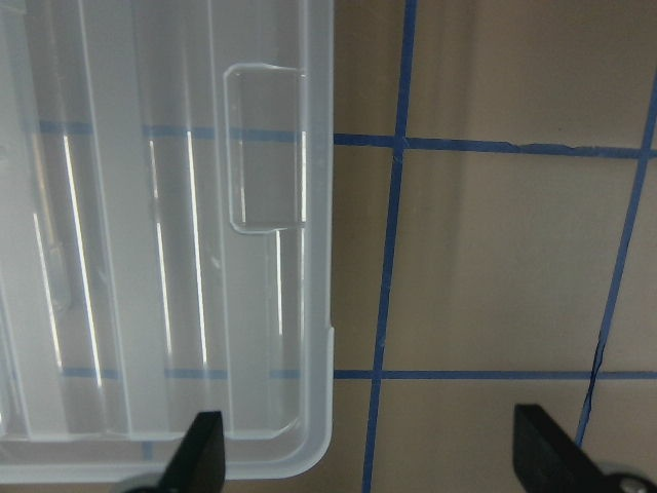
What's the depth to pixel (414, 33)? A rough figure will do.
41 cm.
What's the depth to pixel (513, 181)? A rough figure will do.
45 cm.
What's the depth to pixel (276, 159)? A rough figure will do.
42 cm.
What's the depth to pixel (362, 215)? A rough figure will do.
45 cm.
